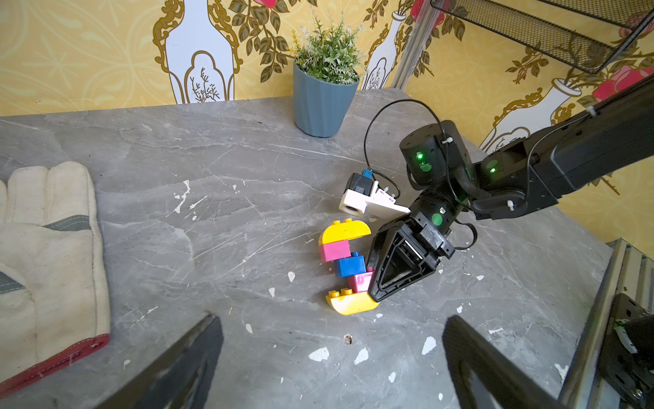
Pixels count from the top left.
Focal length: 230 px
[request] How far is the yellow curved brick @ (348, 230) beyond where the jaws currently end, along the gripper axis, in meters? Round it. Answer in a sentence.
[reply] Moving straight along its axis, the tool tip reaches the level of the yellow curved brick @ (348, 230) after 0.16 m.
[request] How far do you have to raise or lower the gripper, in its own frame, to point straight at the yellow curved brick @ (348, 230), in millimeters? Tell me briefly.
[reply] It's 63 mm down.
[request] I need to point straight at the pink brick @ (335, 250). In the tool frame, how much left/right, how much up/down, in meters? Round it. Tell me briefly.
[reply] It's 0.01 m right and 0.08 m down.
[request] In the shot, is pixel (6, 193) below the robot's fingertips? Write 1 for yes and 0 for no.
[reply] 0.
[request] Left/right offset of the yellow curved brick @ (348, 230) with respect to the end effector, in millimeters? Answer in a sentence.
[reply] The left/right gap between the gripper fingers and the yellow curved brick @ (348, 230) measures 23 mm right.
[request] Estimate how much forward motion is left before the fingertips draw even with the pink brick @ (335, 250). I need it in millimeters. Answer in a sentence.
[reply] In the gripper's forward direction, the gap from the tips to the pink brick @ (335, 250) measures 144 mm.
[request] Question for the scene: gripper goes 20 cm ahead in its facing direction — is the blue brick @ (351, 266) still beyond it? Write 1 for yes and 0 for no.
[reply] 0
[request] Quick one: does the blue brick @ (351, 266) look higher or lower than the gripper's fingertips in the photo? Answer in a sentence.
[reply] In the photo, the blue brick @ (351, 266) appears higher than the gripper's fingertips.
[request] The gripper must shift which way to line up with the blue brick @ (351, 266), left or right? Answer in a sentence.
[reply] With respect to the fingers, the blue brick @ (351, 266) is located on the right.
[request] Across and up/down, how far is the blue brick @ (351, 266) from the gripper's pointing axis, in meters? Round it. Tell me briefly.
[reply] The gripper should go 0.02 m right and 0.09 m down.
